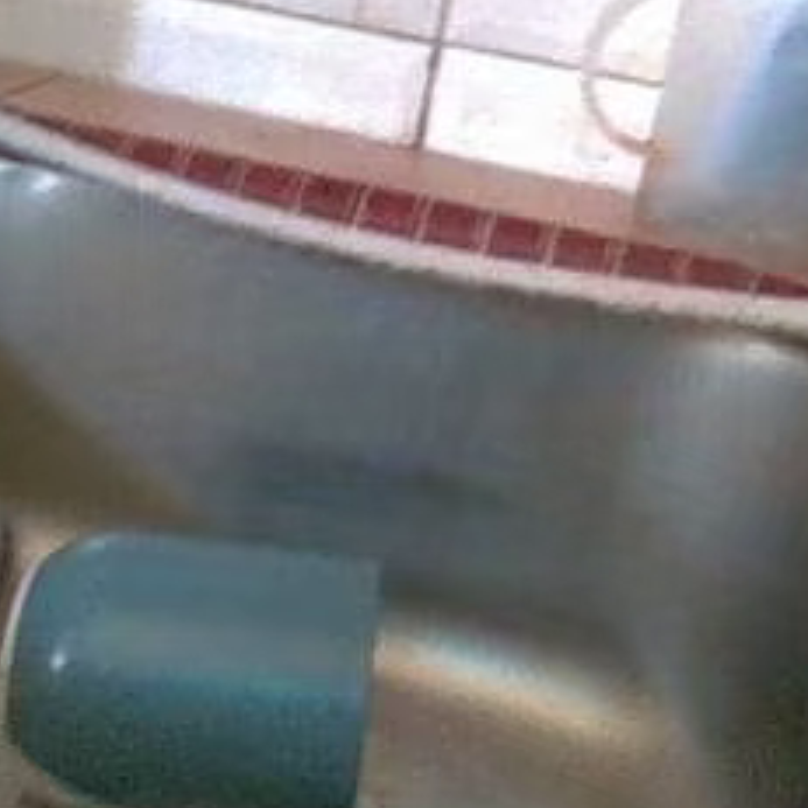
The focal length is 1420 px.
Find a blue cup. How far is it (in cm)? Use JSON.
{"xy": [190, 680], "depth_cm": 35.2}
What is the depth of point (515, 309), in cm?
39.9
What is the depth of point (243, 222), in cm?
40.8
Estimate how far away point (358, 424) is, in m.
0.428
